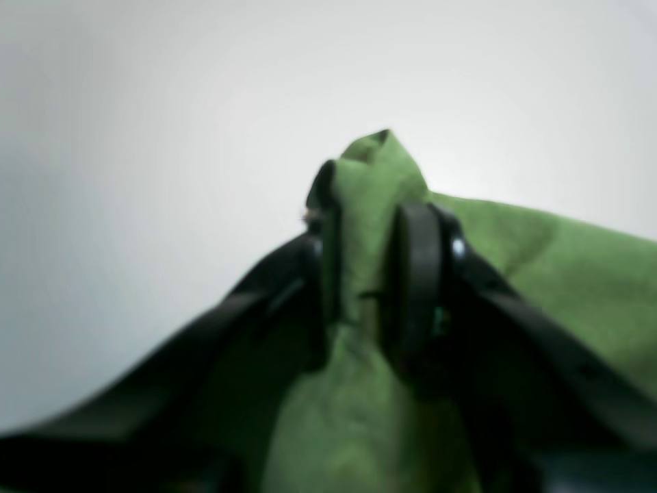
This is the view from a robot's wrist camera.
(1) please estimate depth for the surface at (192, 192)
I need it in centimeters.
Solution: The surface at (192, 192) sits about 14.2 centimetres away.
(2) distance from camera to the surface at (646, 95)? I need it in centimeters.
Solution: About 14.4 centimetres.
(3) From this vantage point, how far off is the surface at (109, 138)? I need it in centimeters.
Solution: It's about 15.4 centimetres away.
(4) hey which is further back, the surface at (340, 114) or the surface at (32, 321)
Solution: It's the surface at (340, 114).
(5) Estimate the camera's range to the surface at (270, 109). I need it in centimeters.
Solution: It's 15.4 centimetres away.
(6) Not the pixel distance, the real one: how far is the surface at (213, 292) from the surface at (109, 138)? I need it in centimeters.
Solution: It comes to 7.8 centimetres.
